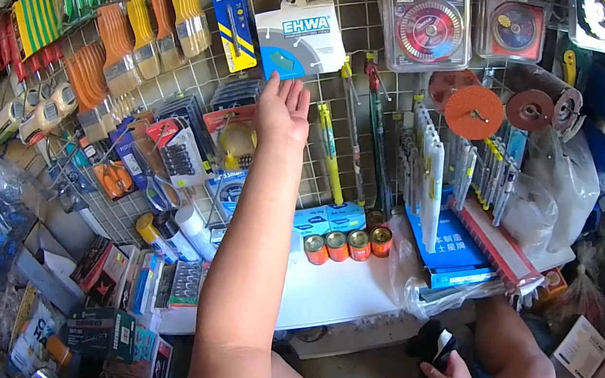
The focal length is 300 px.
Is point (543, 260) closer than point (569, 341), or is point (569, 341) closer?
point (569, 341)

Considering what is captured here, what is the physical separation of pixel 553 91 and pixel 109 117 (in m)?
0.869

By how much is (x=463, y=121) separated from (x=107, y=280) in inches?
38.25

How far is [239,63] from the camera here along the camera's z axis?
505mm

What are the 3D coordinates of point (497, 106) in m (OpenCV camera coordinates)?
(0.321, -0.149, 0.414)

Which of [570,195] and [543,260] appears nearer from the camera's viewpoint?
[570,195]

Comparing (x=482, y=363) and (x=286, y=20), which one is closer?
(x=286, y=20)

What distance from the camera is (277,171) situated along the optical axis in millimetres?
356

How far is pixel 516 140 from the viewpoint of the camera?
0.544 m

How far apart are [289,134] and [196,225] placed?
1.555ft

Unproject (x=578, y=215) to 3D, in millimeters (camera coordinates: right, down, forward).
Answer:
(658, 53, 488)

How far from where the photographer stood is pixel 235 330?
0.285 meters

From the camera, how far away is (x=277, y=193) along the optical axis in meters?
0.348

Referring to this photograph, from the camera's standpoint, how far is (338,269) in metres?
0.755

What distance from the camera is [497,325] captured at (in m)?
0.556

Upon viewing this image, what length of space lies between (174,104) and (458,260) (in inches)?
28.43

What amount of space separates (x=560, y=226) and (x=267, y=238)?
2.341 feet

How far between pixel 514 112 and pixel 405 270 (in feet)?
1.432

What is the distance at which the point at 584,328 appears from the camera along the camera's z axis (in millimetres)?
421

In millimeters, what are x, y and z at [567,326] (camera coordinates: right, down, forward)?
(651, 347, 467)

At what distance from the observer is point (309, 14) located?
1.453 ft
